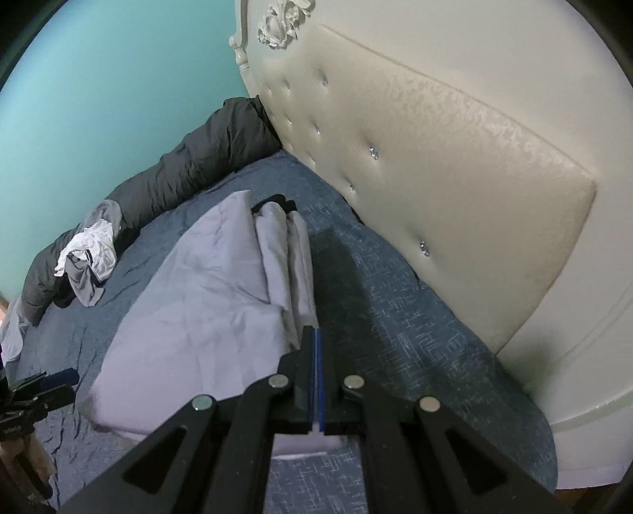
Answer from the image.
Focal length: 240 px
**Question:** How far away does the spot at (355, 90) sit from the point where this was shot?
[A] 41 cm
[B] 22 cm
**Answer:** B

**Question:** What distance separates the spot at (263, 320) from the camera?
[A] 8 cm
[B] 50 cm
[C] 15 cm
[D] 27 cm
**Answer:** C

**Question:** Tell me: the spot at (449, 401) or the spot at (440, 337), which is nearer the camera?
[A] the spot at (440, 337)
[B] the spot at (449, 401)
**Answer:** B

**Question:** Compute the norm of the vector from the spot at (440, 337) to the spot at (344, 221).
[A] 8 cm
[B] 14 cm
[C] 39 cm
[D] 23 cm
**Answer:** D

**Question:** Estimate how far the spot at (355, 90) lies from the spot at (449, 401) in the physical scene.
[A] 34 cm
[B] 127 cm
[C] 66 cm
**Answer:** A

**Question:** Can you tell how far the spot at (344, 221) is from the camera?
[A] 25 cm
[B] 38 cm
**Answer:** B

